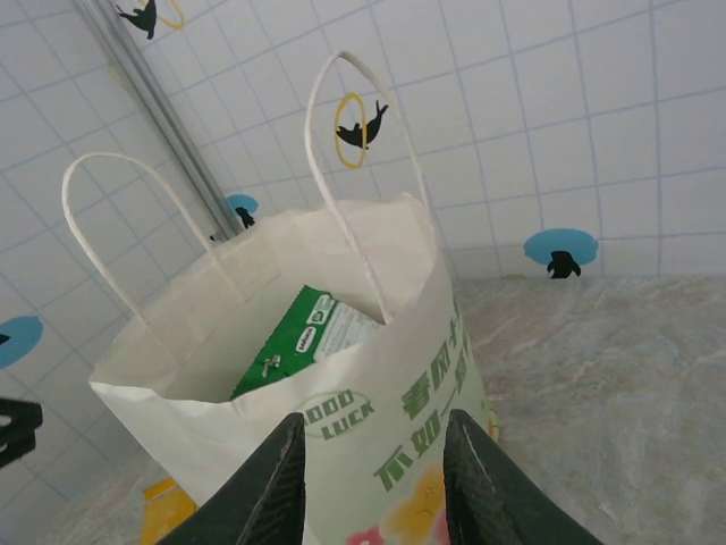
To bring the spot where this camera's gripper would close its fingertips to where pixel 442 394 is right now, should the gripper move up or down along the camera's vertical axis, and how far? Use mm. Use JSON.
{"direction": "down", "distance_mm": 28}

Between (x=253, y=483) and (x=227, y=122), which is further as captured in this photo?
(x=227, y=122)

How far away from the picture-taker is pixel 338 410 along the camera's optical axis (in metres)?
0.18

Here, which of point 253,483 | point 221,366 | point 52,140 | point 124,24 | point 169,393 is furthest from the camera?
point 124,24

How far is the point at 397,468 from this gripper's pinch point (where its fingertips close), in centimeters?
13.6

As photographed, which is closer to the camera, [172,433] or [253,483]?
[253,483]

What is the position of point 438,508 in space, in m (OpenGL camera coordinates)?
(0.040, -0.132, -0.248)

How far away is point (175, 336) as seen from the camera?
0.30 metres

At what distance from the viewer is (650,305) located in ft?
1.56

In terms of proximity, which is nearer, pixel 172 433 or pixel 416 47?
pixel 172 433

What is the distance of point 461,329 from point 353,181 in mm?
442

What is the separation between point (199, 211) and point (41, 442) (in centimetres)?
42.2

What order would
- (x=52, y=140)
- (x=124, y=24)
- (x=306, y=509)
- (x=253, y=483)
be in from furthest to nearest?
(x=124, y=24), (x=52, y=140), (x=306, y=509), (x=253, y=483)

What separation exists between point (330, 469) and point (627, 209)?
1.531ft

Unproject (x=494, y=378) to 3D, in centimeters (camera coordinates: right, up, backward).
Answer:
(13.6, -11.3, -47.5)

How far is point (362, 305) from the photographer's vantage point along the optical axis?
368 millimetres

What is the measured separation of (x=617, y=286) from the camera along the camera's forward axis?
1.692ft

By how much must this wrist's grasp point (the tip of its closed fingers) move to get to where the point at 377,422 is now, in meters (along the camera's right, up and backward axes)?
(0.002, -0.032, -0.104)

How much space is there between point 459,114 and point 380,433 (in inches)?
16.86

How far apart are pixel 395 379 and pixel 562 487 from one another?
0.25 meters

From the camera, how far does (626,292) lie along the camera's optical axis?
1.652 ft

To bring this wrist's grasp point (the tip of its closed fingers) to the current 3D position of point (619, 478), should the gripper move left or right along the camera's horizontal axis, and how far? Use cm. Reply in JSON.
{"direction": "right", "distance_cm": 19.7}

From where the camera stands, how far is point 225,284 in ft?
1.13

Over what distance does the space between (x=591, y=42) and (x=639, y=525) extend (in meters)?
0.42

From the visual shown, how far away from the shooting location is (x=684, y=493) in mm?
321

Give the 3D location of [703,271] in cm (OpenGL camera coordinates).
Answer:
(38.7, 0.1, -50.5)

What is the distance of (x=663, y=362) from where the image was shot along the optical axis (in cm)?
41.3
